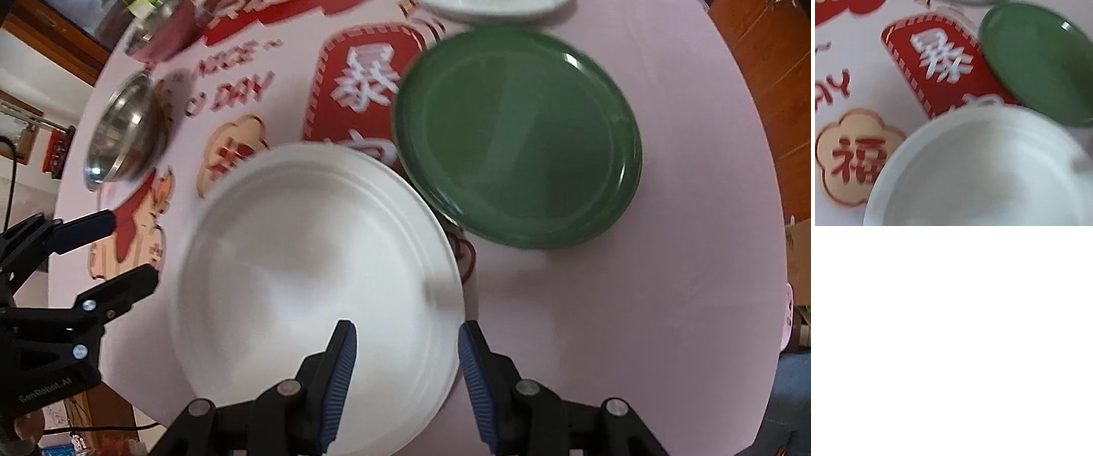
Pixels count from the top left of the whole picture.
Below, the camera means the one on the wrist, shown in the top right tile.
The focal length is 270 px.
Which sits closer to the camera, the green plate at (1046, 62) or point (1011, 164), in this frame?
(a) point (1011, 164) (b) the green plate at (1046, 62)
a

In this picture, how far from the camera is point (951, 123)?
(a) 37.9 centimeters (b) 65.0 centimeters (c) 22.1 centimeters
c

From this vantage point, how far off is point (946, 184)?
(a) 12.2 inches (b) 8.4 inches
b

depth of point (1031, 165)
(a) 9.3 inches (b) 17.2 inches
a

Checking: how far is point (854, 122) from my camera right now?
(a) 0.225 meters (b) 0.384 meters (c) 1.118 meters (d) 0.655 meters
a

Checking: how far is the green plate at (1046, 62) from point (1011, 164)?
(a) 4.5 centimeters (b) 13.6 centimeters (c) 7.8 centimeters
b

